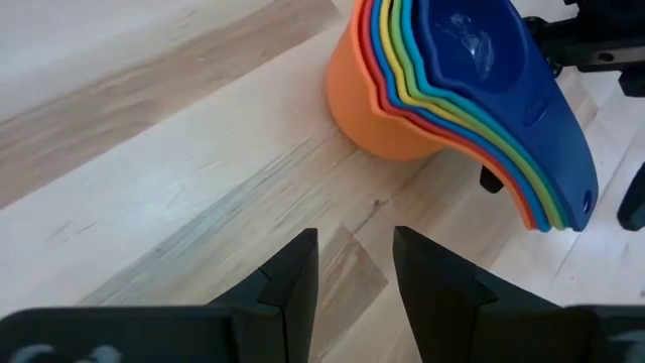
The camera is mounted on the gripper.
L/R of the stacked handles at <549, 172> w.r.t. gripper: Right
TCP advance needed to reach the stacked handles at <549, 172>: 1.6 in
